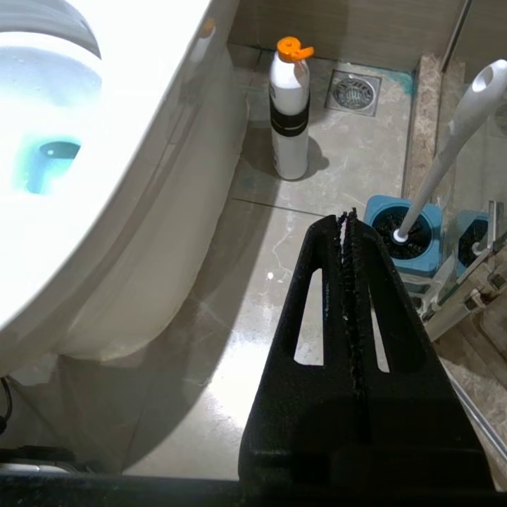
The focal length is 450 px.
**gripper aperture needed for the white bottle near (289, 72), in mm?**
56 millimeters.

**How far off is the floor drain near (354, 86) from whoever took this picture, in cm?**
89.3 centimeters.

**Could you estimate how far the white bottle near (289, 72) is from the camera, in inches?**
23.5 inches.

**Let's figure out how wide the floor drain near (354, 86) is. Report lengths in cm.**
9.4 centimeters.

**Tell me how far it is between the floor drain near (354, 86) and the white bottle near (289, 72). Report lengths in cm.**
33.4 centimeters.

